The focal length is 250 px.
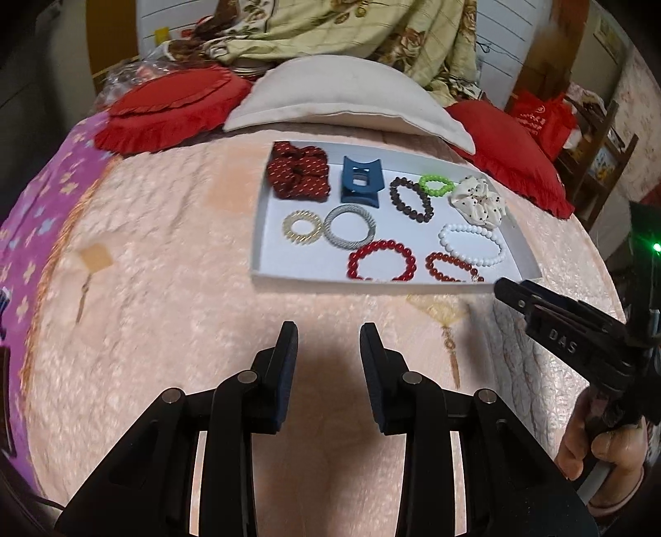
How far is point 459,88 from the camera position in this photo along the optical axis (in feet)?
2.365

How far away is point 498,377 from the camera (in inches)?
7.70

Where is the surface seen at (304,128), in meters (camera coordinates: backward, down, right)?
(-0.388, -0.243, -0.038)

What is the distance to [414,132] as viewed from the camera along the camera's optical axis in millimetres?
372

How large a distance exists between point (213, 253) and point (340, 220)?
0.454 ft

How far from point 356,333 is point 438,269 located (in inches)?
4.71

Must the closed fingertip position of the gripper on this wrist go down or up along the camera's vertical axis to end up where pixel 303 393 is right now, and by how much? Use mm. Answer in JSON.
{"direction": "down", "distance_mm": 58}

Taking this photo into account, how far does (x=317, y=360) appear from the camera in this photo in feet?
0.630

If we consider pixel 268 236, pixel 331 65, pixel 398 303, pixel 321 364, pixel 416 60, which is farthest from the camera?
pixel 416 60

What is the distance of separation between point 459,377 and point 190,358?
23.3cm

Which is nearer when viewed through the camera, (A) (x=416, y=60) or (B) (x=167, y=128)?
(B) (x=167, y=128)

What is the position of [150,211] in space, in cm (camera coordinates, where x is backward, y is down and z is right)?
(-25.3, -7.3, -21.8)

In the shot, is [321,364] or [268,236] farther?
[268,236]

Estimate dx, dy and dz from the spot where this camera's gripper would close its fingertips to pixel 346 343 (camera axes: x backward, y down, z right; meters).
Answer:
(-0.072, 0.025, 0.016)

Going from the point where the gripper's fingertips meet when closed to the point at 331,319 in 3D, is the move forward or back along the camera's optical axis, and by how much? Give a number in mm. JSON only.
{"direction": "forward", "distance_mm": 82}

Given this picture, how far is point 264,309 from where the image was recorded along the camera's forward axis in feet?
0.688

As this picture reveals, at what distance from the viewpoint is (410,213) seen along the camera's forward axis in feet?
0.947

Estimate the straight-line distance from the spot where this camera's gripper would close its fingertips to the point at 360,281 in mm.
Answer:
82

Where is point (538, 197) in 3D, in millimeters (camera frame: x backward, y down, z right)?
(-384, -156, 448)

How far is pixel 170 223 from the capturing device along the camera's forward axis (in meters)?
0.246

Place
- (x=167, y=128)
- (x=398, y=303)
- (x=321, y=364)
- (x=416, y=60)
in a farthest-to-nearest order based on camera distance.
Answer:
(x=416, y=60)
(x=167, y=128)
(x=398, y=303)
(x=321, y=364)

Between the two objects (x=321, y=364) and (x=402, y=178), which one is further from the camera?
(x=402, y=178)

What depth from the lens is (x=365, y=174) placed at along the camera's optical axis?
1.008 feet

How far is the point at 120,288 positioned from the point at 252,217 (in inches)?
6.46

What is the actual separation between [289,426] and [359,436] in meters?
0.052

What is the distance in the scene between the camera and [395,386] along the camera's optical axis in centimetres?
7.7

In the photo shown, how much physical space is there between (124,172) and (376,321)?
16.82 inches
